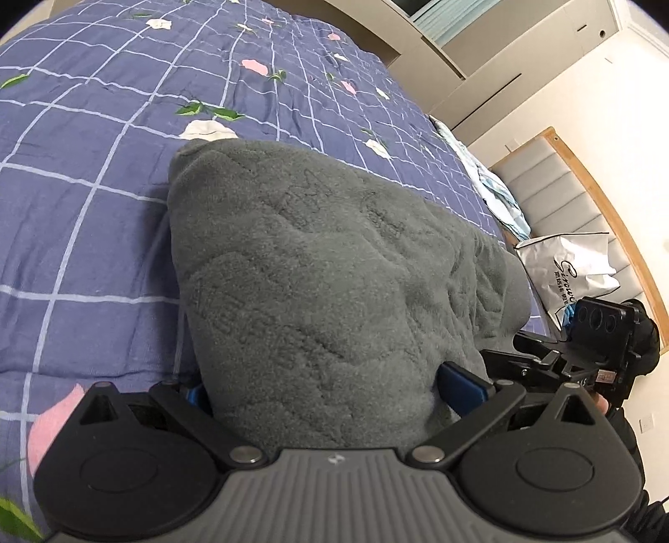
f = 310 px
Depth estimate for pixel (433, 115), please. Roughly is fine.
Answer: 72 in
From the camera, how far is pixel (417, 313)? Roughly is fine.
Answer: 5 in
Of pixel (558, 115) and pixel (463, 203), which lies nearer to the camera?
Answer: Pixel (463, 203)
